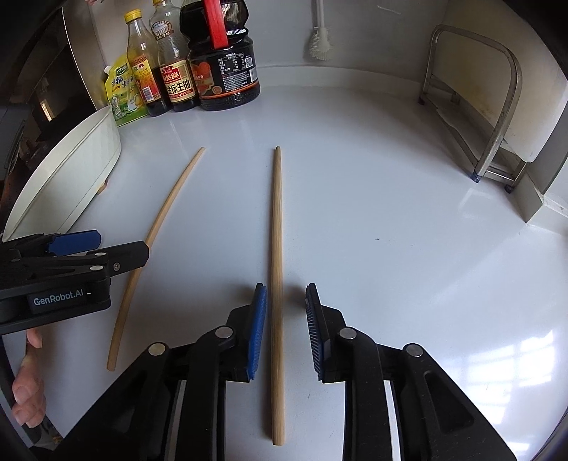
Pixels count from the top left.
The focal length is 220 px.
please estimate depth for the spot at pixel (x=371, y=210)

16 cm

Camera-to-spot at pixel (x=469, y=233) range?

14 cm

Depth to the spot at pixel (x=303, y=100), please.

27 cm

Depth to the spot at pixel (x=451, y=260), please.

13 cm

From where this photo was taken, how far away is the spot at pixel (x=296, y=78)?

30 cm

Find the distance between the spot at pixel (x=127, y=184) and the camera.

21 cm

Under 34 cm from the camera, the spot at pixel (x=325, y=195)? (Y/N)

Y

